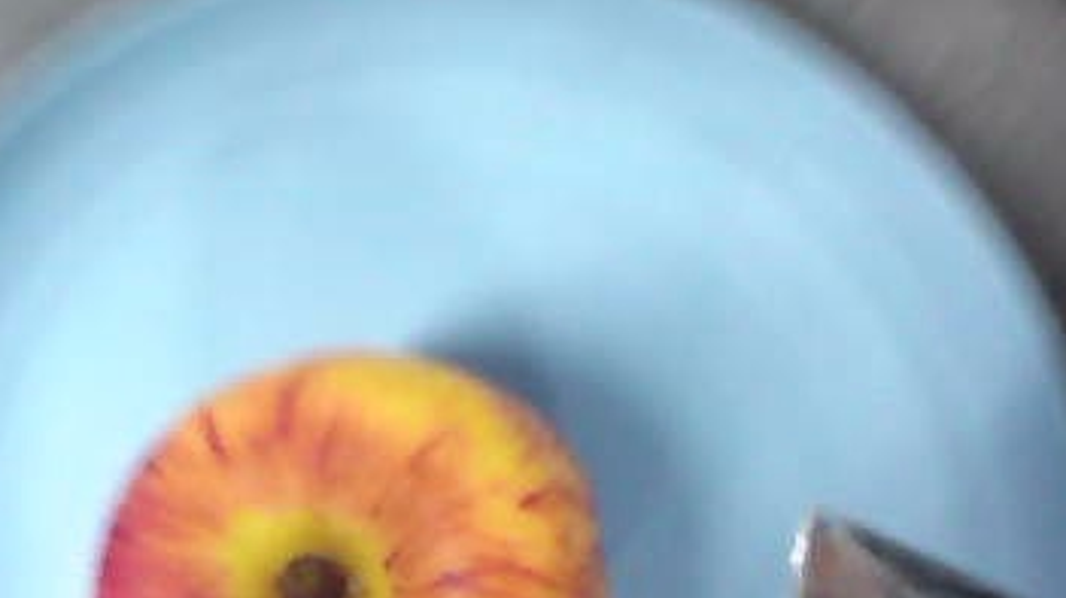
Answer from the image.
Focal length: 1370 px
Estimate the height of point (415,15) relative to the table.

17 millimeters

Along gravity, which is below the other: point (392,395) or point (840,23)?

Point (840,23)

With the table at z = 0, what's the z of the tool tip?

98 millimeters

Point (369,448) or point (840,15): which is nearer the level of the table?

Point (840,15)

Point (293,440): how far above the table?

68 millimeters

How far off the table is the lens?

233 millimeters

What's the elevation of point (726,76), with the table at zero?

18 millimeters

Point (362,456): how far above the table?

69 millimeters

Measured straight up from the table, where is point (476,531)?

71 millimeters

